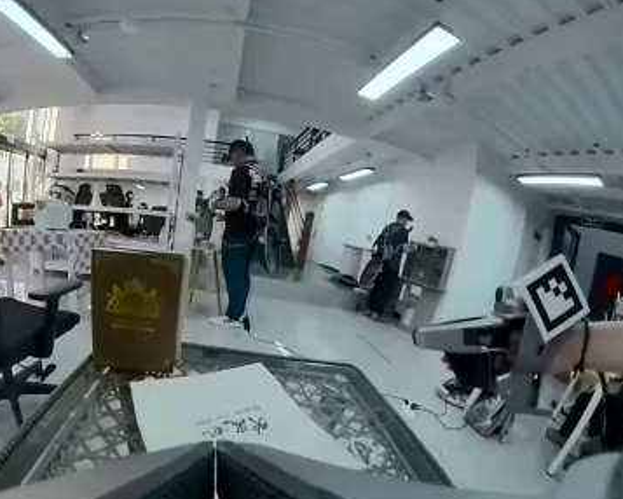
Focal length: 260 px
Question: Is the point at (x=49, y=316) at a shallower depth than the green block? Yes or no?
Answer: No green block in view

